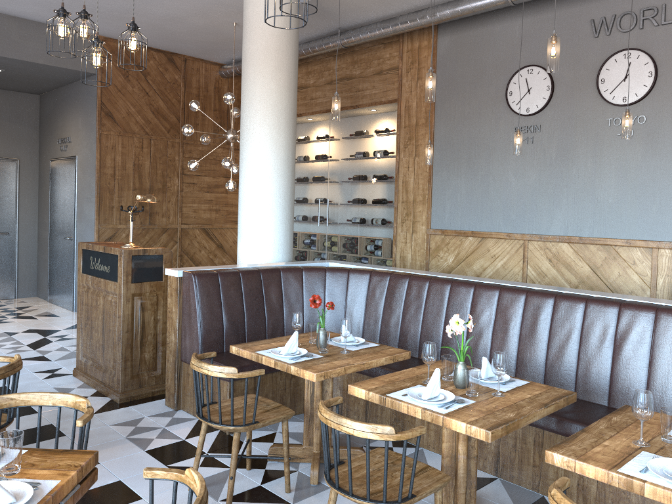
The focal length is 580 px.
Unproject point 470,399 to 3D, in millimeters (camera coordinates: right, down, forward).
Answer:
(664, 851, 2876)

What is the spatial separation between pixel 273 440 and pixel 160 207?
5679 millimetres

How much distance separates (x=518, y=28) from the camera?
259 inches

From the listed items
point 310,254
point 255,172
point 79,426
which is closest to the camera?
point 79,426

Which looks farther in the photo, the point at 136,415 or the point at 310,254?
the point at 310,254

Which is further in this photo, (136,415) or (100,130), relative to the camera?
(100,130)

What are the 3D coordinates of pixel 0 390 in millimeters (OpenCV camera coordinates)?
(-2960, 1443, 5128)

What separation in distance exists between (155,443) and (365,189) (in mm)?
4976

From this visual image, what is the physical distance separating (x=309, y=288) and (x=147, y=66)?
535 cm

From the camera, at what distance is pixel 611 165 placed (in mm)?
5844

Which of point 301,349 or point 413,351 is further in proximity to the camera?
point 413,351

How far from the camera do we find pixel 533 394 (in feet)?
9.78

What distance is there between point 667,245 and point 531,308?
2184 millimetres

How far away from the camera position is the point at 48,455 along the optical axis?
210 centimetres

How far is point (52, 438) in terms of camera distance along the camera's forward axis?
412 centimetres

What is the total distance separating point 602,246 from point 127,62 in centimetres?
692

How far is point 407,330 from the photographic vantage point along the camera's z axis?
4.81m

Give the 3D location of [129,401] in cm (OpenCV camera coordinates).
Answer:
(-175, 148, 494)

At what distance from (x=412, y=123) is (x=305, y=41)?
6.66 feet

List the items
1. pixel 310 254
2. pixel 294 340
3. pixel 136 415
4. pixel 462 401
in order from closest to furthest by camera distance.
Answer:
pixel 462 401 → pixel 294 340 → pixel 136 415 → pixel 310 254

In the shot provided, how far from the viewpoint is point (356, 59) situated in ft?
27.5

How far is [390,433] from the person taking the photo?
2334 mm

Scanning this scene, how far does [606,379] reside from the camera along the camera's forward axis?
12.0 feet
